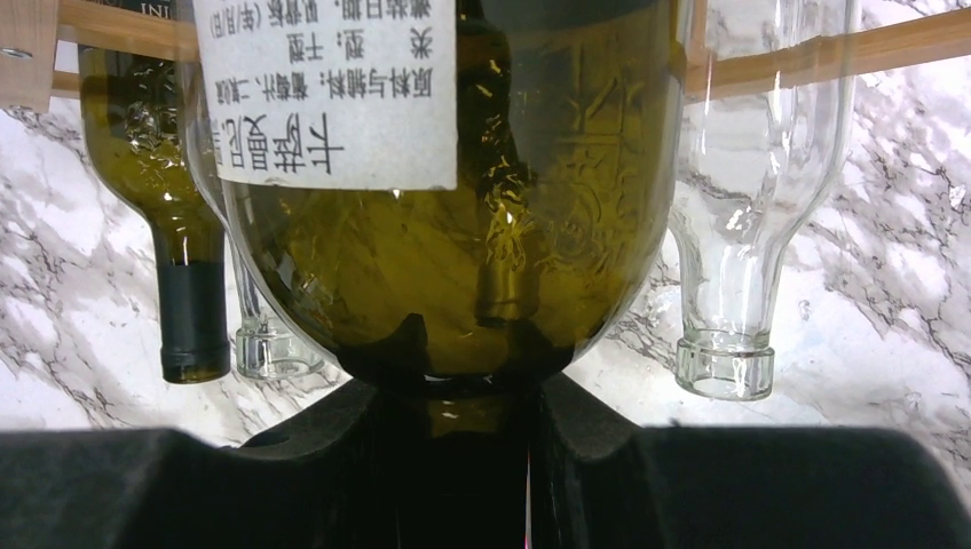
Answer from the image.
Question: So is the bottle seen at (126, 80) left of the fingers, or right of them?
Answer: Easy: left.

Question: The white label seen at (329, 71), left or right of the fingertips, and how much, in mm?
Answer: Roughly 16 mm to the left for the white label seen at (329, 71).

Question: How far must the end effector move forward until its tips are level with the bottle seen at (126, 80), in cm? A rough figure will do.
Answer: The bottle seen at (126, 80): 11 cm.

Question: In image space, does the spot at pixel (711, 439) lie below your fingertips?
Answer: Yes.

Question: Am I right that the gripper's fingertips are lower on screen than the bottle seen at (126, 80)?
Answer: Yes.

